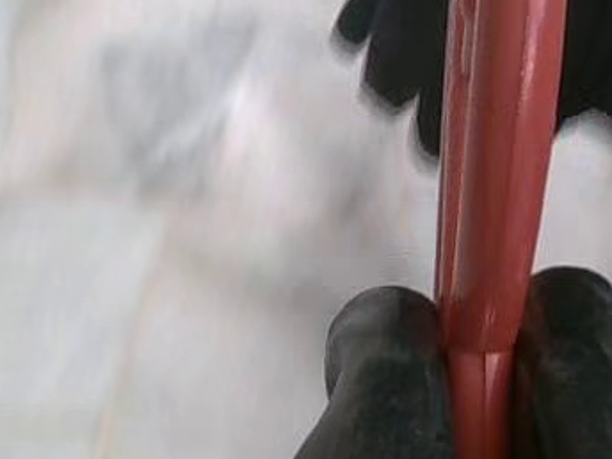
Now determine: the spot at pixel [326, 159] or the spot at pixel [408, 395], which is farther from the camera? the spot at pixel [326, 159]
Would you say the spot at pixel [571, 283] or the spot at pixel [70, 77] is farther from the camera? The spot at pixel [70, 77] sits farther back.
Give me the range from the camera to the spot at pixel [258, 32]. In centimeters, please. A rough figure will do. Looks like 89 cm.
what is distance of the spot at pixel [264, 212] to the camera
In centimeters, please. A rough figure will do. I'd say 80 cm.
How far away does the spot at pixel [61, 194] sit from the point where this was shot in centimeters? A rough figure will do. Maybe 78 cm.
